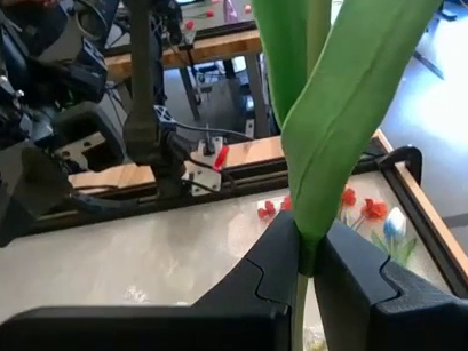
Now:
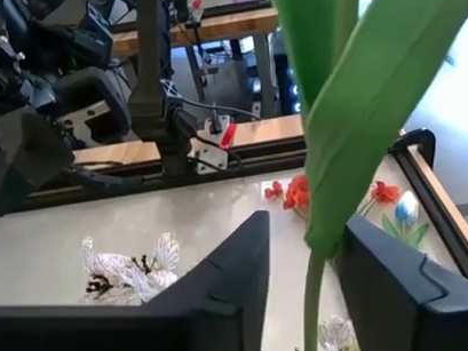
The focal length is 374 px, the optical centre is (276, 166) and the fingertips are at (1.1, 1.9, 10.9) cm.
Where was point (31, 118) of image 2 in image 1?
[31, 152]
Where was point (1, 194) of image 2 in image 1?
[3, 225]
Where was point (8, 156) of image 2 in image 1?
[9, 188]
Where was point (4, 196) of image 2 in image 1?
[5, 226]
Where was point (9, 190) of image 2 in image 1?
[10, 220]
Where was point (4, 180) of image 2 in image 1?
[5, 211]
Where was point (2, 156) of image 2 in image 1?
[3, 188]
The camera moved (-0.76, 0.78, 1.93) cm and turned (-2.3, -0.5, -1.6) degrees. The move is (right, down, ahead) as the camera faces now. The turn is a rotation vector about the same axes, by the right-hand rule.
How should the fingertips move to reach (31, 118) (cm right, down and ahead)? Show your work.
In image 1: (31, 152)
Lens distortion: small, but the shift is too small to rely on once the turn is undone
Estimated depth ≈ 27.9 cm
Right of the camera ≈ -18.5 cm
Down from the camera ≈ -3.7 cm
From the fingertips = (right, down, depth) - fingertips = (-18.5, -3.7, 27.9) - (1.1, 1.9, 10.9) = (-19.6, -5.6, 17.0) cm
If I closed now, would that point be between the fingertips? no
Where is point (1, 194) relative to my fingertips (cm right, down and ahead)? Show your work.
In image 1: (3, 225)
Lens distortion: small
Corrected for the turn = (3, 225) rotated by (2.3, 0.5, 1.6) degrees = (8, 202)
Shift in y = 202 - 194 = 8 px, too small to triangulate
Estimated depth ≈ 25.1 cm
Right of the camera ≈ -18.7 cm
Down from the camera ≈ 1.9 cm
From the fingertips = (right, down, depth) - fingertips = (-18.7, 1.9, 25.1) - (1.1, 1.9, 10.9) = (-19.8, 0.0, 14.2) cm
If I closed now, would that point be between the fingertips? no
